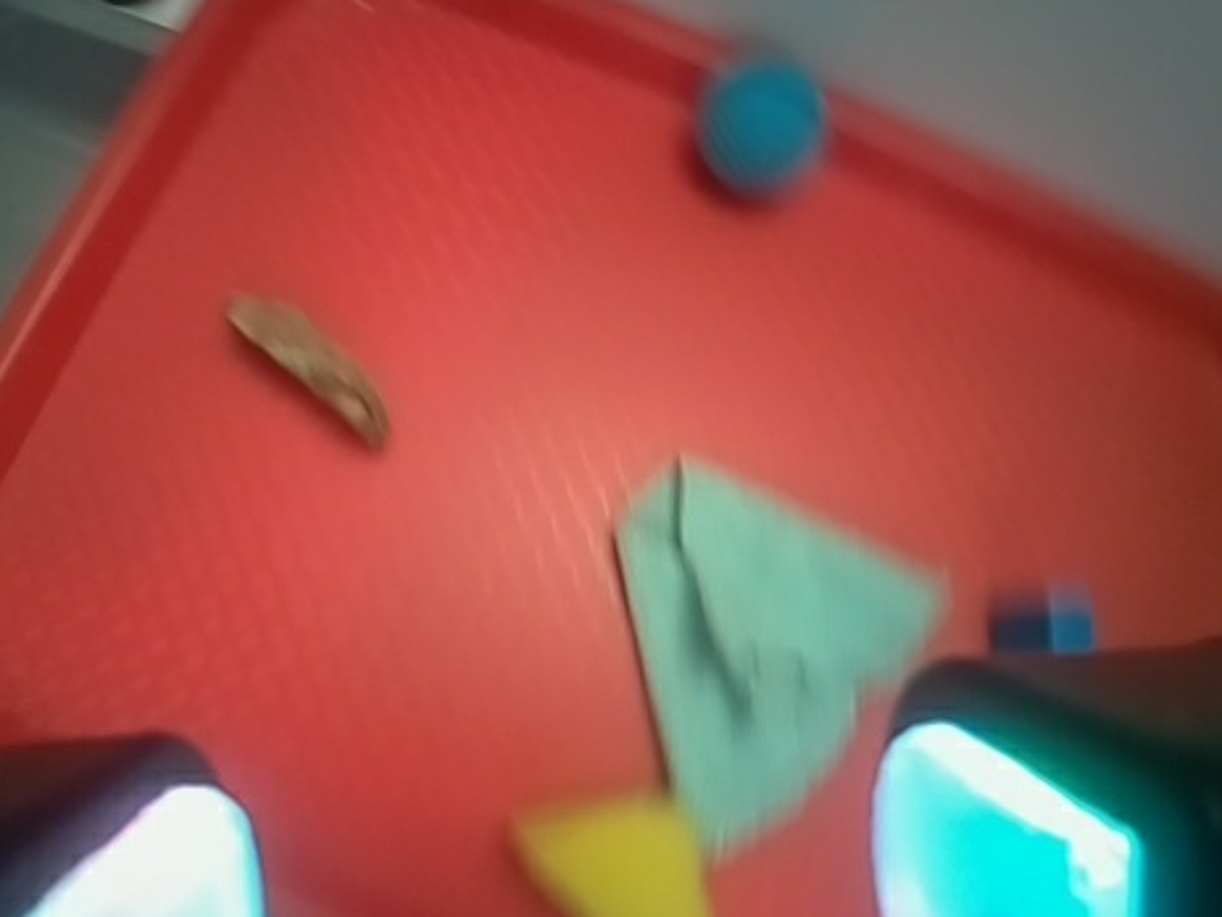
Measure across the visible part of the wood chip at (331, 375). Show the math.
Physical size ~ 5.8 cm
Opposite edges: (240, 296), (389, 426)
Apparent size = sqrt((389 - 240)**2 + (426 - 296)**2) = 198 px
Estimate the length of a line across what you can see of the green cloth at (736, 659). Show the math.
Physical size ~ 7.8 cm
Opposite edges: (624, 585), (848, 734)
Apparent size = sqrt((848 - 624)**2 + (734 - 585)**2) = 269 px
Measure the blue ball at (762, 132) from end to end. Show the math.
Physical size ~ 4.0 cm
Opposite edges: (762, 61), (762, 193)
Apparent size = 193 - 61 = 132 px
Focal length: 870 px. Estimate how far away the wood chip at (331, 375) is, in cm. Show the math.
Distance from the camera = focal length * physical size / apparent size = 870 * 5.8 / 198 = 25.5 cm
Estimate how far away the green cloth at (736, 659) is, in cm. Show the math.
Distance from the camera = focal length * physical size / apparent size = 870 * 7.8 / 269 = 25.2 cm
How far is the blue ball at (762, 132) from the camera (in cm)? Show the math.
Distance from the camera = focal length * physical size / apparent size = 870 * 4.0 / 132 = 26.4 cm
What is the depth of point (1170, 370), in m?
0.293
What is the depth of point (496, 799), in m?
0.241
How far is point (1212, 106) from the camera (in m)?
0.249
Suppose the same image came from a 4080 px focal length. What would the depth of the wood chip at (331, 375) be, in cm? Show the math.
Distance from the camera = focal length * physical size / apparent size = 4080 * 5.8 / 198 = 119.5 cm
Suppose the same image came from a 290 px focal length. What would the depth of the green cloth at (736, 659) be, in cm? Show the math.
Distance from the camera = focal length * physical size / apparent size = 290 * 7.8 / 269 = 8.4 cm
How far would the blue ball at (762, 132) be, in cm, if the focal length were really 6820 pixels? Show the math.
Distance from the camera = focal length * physical size / apparent size = 6820 * 4.0 / 132 = 206.7 cm
